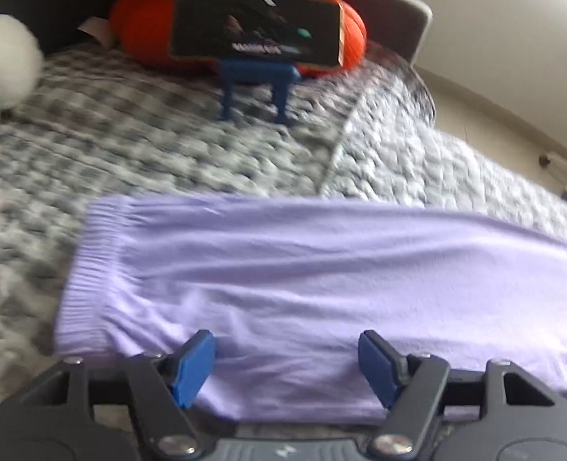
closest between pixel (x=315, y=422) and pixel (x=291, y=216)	pixel (x=315, y=422)
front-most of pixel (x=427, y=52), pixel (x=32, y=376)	pixel (x=32, y=376)
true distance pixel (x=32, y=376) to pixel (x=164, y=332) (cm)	8
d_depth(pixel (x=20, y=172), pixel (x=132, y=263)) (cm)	6
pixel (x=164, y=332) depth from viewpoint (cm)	16
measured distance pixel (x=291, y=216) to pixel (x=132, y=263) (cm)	10
